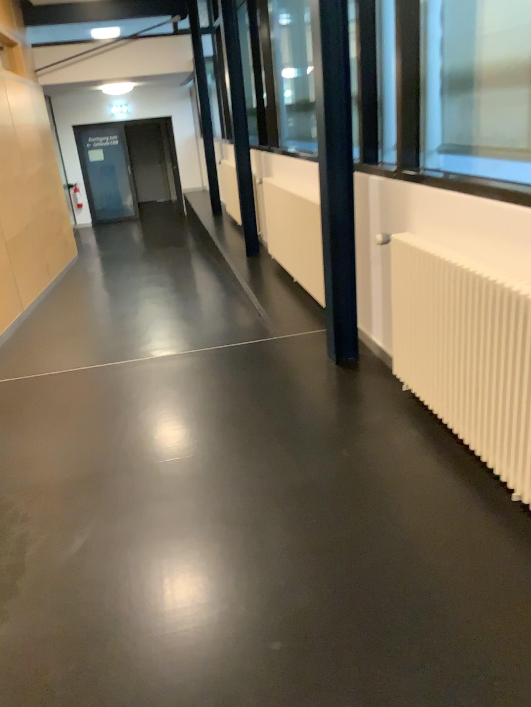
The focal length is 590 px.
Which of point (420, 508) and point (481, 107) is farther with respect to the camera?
point (481, 107)

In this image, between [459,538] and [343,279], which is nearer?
[459,538]

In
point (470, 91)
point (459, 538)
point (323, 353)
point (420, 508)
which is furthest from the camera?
point (323, 353)

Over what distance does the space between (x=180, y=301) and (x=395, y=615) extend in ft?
11.6

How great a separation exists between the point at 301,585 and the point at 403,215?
1.88m

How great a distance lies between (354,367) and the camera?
3416 mm

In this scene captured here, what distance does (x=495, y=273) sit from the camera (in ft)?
6.74

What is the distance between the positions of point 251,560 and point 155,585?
333mm

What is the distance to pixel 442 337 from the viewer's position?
252 cm

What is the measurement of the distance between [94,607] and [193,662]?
1.35 feet

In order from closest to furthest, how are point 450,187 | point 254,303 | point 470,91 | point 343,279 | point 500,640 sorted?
point 500,640 → point 450,187 → point 470,91 → point 343,279 → point 254,303

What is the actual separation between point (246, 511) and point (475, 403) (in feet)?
3.28

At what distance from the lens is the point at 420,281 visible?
2.66 metres

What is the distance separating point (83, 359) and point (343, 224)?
1.96 meters

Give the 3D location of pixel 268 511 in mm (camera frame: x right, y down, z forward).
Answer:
(15, 641, 2268)

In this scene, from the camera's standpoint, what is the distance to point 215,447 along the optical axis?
274 cm

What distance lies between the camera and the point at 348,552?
2008 millimetres

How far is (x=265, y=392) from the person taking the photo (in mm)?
3230

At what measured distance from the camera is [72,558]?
83.0 inches

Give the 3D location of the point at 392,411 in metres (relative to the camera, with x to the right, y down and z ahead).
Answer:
(0.63, 0.32, 2.88)

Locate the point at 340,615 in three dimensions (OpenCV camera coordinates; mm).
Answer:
(229, 815, 1764)

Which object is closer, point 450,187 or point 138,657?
point 138,657

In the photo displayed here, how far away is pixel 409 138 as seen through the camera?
2875mm
